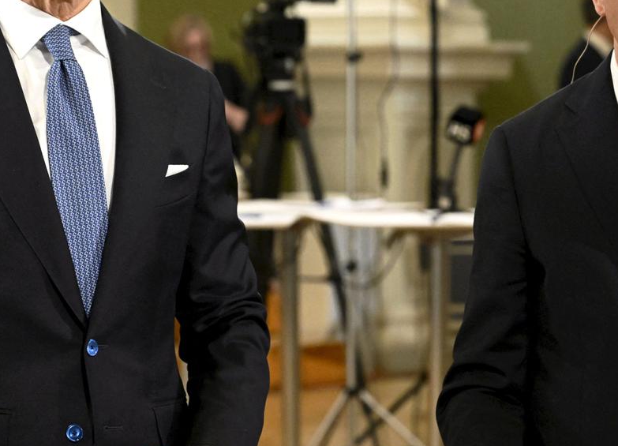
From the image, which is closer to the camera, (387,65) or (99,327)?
(99,327)

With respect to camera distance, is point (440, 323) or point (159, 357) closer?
point (159, 357)

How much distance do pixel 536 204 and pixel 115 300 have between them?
19.3 inches

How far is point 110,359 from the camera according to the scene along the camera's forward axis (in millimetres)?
1732

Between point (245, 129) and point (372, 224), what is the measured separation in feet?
8.06

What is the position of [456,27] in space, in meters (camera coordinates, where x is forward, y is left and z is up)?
(7.82, -0.73, 0.97)

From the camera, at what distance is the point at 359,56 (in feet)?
15.8

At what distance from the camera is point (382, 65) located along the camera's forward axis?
284 inches

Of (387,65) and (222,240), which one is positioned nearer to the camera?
(222,240)

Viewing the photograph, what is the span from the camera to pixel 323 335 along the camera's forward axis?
7435mm

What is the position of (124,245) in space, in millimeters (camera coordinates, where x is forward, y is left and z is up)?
(1744, 202, -25)

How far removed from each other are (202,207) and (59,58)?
0.77 ft

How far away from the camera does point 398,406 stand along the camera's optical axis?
4.91m

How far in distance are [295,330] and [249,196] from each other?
1.23 metres

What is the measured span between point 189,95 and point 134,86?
0.23 feet

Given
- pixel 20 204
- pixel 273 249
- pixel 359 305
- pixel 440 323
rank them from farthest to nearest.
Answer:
pixel 359 305 → pixel 273 249 → pixel 440 323 → pixel 20 204

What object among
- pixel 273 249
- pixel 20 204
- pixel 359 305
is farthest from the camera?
pixel 359 305

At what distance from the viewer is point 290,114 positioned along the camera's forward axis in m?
4.79

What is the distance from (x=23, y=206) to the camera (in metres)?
1.71

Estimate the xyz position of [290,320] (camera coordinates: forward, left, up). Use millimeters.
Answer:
(4200, 48, -258)

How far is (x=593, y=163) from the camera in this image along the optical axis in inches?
71.3

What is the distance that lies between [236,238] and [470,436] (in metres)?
0.36

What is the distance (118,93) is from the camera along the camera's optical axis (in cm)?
180
